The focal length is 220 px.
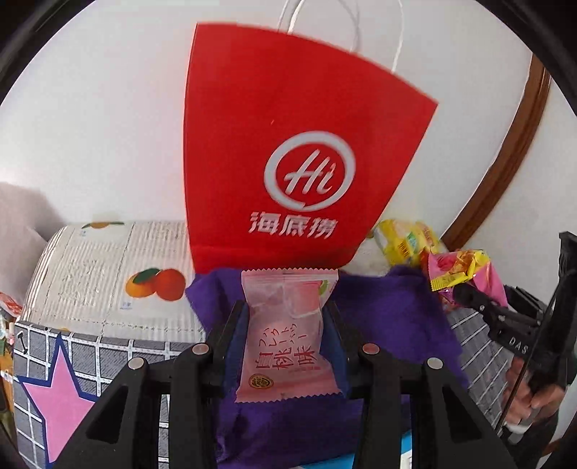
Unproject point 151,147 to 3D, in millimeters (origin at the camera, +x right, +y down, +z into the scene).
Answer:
(-173, -134, 227)

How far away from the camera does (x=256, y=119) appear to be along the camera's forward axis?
0.469ft

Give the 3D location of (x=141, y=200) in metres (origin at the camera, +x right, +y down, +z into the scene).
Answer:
(-0.216, -0.076, 0.279)

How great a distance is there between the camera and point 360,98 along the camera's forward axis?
14.0cm

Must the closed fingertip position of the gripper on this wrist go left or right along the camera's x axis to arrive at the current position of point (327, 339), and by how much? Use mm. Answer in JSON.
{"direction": "right", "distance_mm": 20}

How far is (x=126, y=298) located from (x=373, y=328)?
0.32 meters

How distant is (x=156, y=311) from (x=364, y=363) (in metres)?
0.23

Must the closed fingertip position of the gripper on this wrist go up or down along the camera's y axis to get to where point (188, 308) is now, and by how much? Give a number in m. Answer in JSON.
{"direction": "down", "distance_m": 0.032}

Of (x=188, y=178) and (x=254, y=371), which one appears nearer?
(x=254, y=371)

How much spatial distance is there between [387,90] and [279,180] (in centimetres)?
12.8

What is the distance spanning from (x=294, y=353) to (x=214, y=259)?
0.574 ft

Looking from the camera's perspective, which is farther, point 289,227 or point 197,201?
point 289,227

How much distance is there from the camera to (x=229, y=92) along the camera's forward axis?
123mm

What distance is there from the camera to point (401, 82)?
12.9cm

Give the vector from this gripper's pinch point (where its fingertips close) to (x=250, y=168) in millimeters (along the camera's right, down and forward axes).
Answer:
(-28, -104, 45)

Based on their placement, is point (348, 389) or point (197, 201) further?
point (197, 201)

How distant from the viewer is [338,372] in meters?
0.07

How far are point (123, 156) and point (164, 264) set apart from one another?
0.16 meters

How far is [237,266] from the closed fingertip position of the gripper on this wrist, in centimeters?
14.7

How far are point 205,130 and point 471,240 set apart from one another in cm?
72.6

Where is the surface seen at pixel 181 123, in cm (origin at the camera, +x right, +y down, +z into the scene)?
(-12.6, -15.5, 21.7)

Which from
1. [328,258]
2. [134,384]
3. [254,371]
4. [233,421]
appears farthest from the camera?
[328,258]

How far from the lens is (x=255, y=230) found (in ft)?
0.77

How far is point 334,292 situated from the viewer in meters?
0.28

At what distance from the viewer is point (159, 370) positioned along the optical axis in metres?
0.06

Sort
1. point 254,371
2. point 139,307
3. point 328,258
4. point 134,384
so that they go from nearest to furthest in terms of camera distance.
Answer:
1. point 134,384
2. point 254,371
3. point 139,307
4. point 328,258

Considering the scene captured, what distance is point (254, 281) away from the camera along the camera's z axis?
116 millimetres
